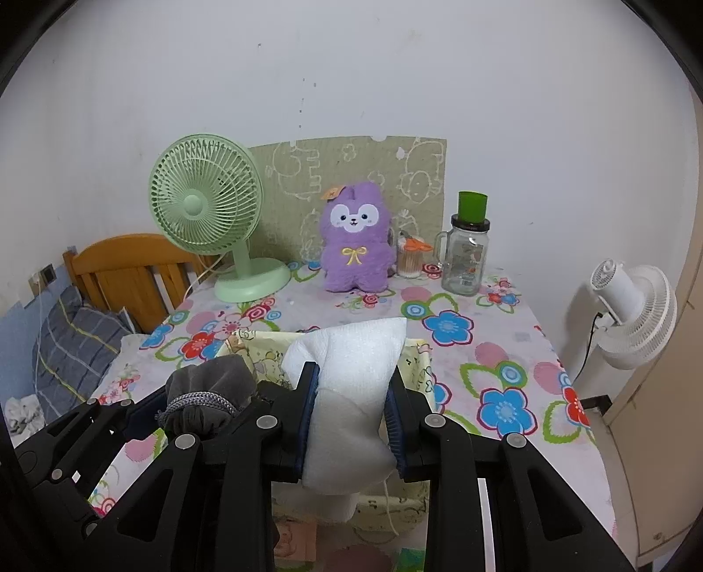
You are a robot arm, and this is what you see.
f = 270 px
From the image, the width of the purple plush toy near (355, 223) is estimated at one hundred twenty-three millimetres.
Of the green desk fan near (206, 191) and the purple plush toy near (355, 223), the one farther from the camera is the purple plush toy.
